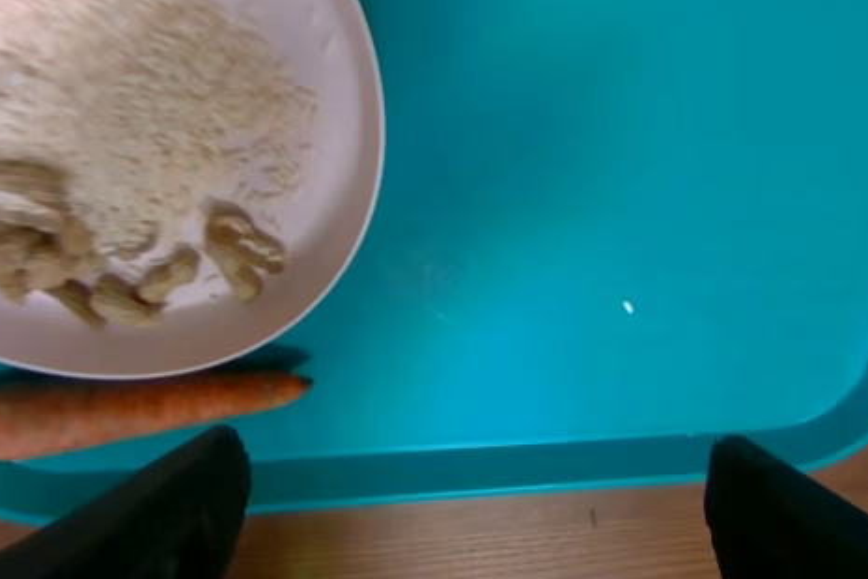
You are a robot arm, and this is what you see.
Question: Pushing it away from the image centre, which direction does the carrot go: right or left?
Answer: left

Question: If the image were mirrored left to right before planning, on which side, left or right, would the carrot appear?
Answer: right

